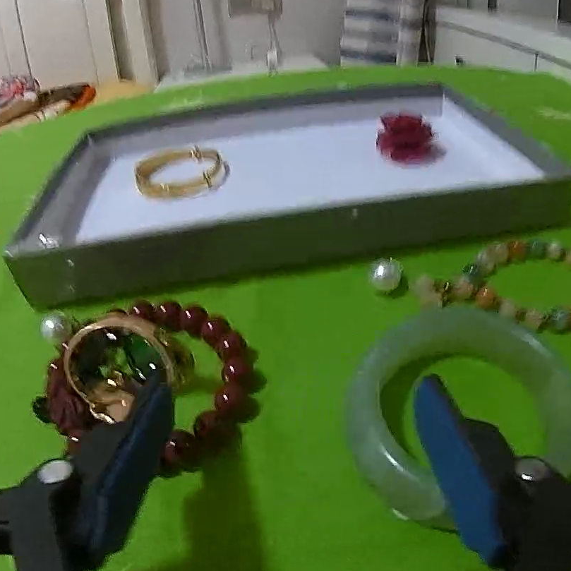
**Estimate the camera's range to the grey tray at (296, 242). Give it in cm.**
roughly 19.0 cm

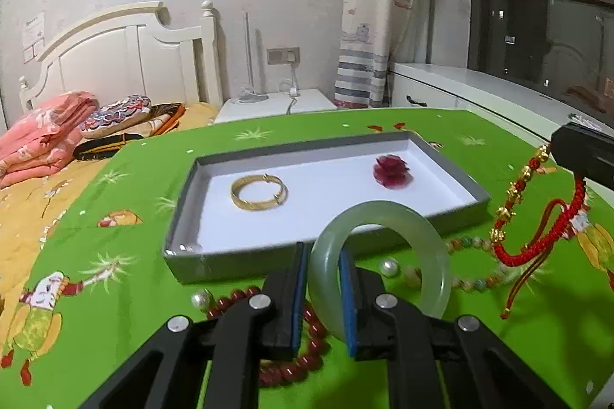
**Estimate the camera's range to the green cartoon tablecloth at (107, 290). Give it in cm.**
roughly 16.9 cm

